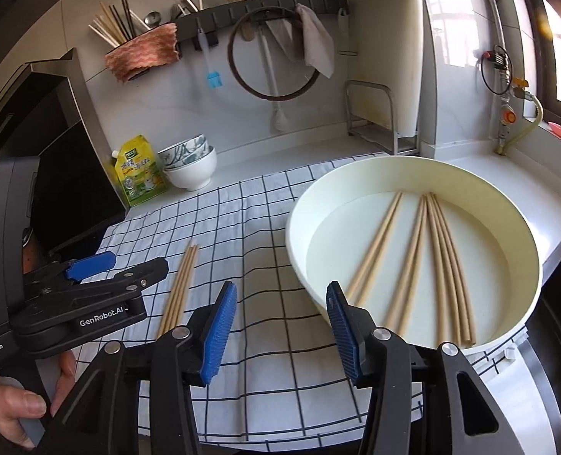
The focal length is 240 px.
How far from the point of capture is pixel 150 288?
12.19 inches

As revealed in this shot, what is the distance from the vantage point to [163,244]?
0.390m

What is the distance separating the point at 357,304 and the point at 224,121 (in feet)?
1.762

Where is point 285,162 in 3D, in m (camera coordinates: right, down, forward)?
(0.011, -0.157, 0.553)

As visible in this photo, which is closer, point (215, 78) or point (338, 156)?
point (215, 78)

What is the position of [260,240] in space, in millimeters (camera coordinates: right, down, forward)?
(-29, 19, 338)

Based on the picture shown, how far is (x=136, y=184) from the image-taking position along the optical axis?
1.799 feet

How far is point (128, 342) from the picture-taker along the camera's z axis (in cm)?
23.6

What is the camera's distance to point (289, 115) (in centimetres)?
57.6

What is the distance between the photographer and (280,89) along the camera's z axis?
1.728ft

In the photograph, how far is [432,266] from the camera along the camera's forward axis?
0.215 meters

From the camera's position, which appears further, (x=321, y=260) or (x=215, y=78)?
(x=215, y=78)

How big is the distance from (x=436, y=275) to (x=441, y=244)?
0.155 ft

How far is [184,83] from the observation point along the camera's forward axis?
0.469 meters

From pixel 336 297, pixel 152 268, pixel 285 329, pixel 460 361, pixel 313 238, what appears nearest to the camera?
pixel 460 361

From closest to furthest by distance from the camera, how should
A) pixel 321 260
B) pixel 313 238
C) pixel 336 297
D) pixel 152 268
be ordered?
pixel 336 297 → pixel 152 268 → pixel 321 260 → pixel 313 238

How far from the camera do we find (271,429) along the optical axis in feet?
0.460

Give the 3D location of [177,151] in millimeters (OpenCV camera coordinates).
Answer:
(-215, -162, 443)

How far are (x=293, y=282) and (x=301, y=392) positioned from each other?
13.1cm

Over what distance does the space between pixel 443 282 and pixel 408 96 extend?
35.0 centimetres

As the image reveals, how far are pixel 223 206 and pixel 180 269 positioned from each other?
0.158 metres

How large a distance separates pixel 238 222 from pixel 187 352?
0.329 meters
